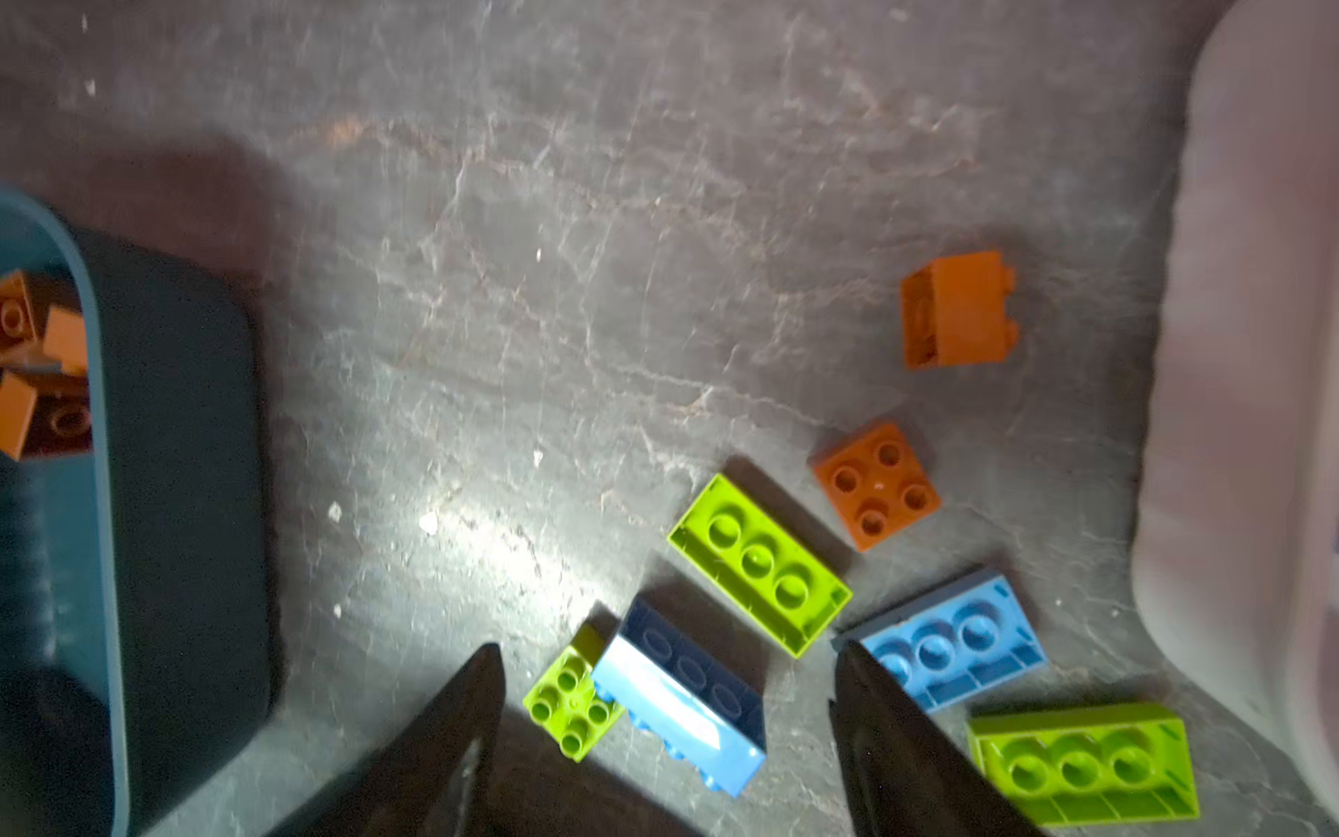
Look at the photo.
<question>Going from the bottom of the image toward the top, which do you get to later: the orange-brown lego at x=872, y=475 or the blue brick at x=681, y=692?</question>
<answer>the orange-brown lego</answer>
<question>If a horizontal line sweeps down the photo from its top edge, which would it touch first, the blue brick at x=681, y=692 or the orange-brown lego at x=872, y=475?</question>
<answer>the orange-brown lego</answer>
